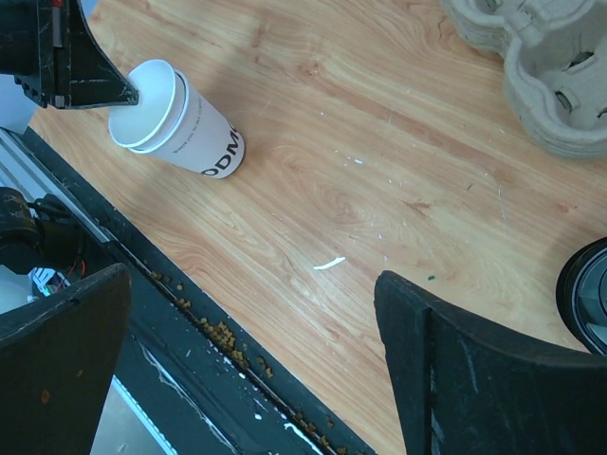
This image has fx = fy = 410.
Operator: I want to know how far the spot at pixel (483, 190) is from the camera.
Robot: 371 millimetres.
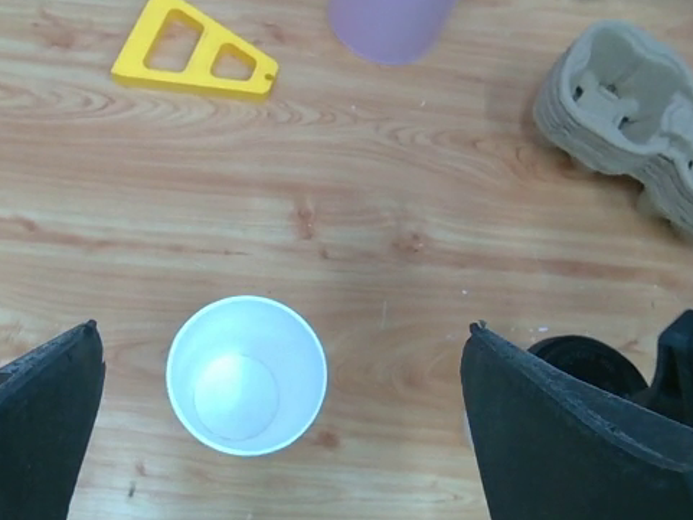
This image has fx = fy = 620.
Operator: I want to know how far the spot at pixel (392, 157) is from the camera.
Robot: 538 millimetres.
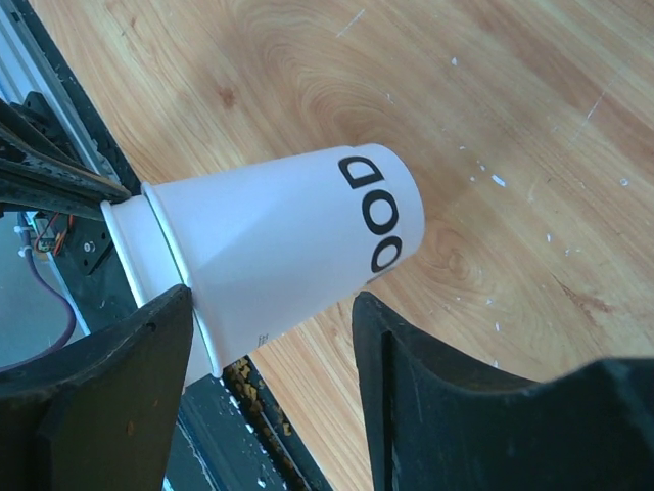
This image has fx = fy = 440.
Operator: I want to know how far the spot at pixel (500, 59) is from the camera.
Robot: 237 millimetres.
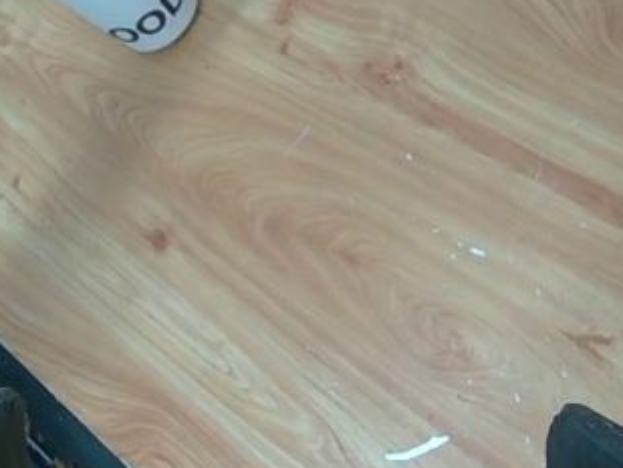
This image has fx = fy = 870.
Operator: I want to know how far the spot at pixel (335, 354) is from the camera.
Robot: 465 millimetres.
